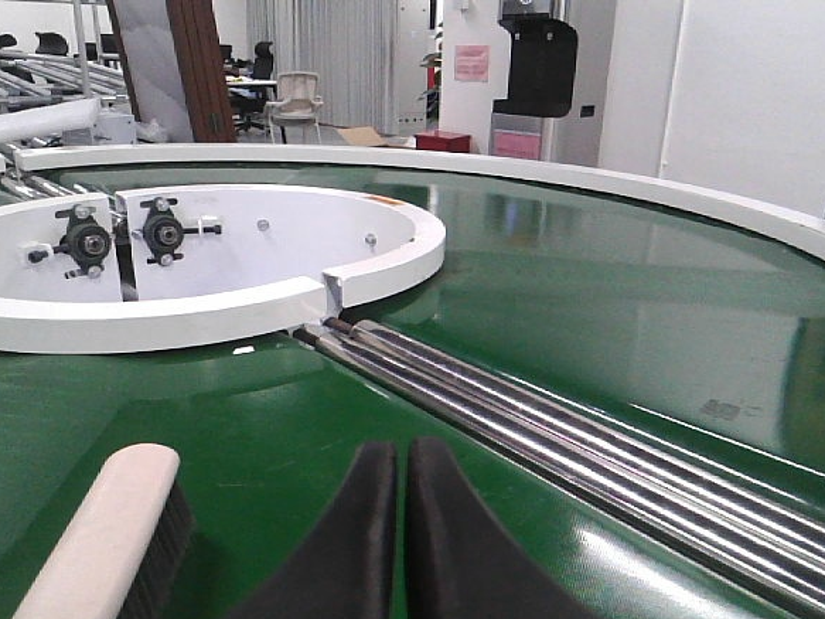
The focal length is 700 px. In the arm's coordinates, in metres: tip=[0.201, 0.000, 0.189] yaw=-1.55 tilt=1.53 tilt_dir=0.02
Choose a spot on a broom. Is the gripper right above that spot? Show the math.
Broom: pixel (89, 567)
Going straight down, the gripper lands at: (400, 493)
Error right in the picture ≈ -0.115 m
Error up in the picture ≈ 0.115 m (measured parallel to the ground, though from here the point appears below the landing spot)
Picture right, in the arm's axes = (cos(yaw), sin(yaw)) = (cos(-1.55), sin(-1.55)) = (0.021, -1.000)
Picture up, in the arm's axes = (-sin(yaw), cos(yaw)) = (1.000, 0.021)
Move = error right * picture right + error up * picture up = -0.115 * (0.021, -1.000) + 0.115 * (1.000, 0.021) = (0.113, 0.117) m
New position = tip + move = (0.201, 0.000) + (0.113, 0.117) = (0.314, 0.117) m
Distance to move = sqrt(0.113^2 + 0.117^2) = 0.163 m
Lined up (within 0.02 m)? 0.163 >= 0.02, so no
